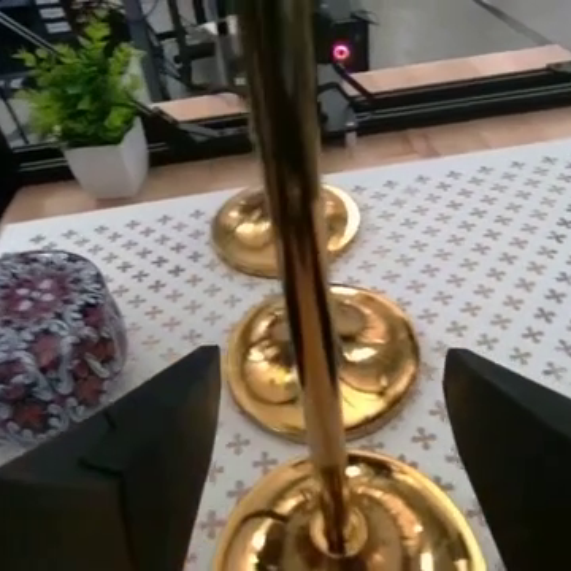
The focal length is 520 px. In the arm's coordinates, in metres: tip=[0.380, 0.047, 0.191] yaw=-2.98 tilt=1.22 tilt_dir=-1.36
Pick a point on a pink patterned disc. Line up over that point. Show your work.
Pink patterned disc: at (15, 346)
Spot straight below the gripper: (351, 477)
Gap right in the picture ≈ -0.088 m
Gap up in the picture ≈ 0.025 m
Picture right, in the arm's axes = (cos(yaw), sin(yaw)) = (cos(-2.98), sin(-2.98)) = (-0.987, -0.161)
Picture up, in the arm's axes = (-sin(yaw), cos(yaw)) = (0.161, -0.987)
Move = gap right * picture right + gap up * picture up = -0.088 * (-0.987, -0.161) + 0.025 * (0.161, -0.987) = (0.091, -0.011) m
New position = tip + move = (0.380, 0.047) + (0.091, -0.011) = (0.471, 0.036) m
Distance to move = sqrt(0.091^2 + (-0.011)^2) = 0.092 m
Lined up to begin with (within 0.02 m)? 0.092 >= 0.02, so no
